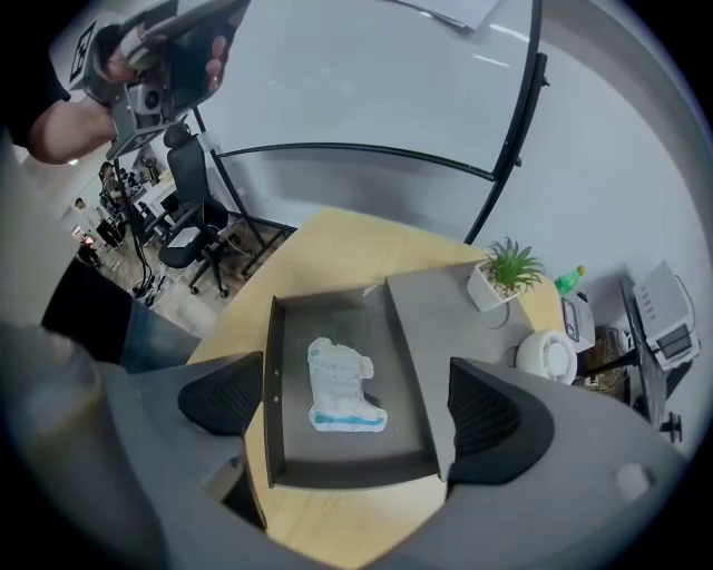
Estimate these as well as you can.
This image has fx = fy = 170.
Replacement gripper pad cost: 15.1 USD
- From the camera's point of view, is the dark open box at (272, 379) more than 0.3 meters away? (yes/no)
= No
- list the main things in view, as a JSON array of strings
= ["potted plant", "open grey box", "crumpled white and blue item", "table", "whiteboard", "office chair", "round white device", "gripper fingers"]
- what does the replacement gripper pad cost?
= 15.1 USD
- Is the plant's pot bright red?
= No, the pot is white.
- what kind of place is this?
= Looks like an office or lab
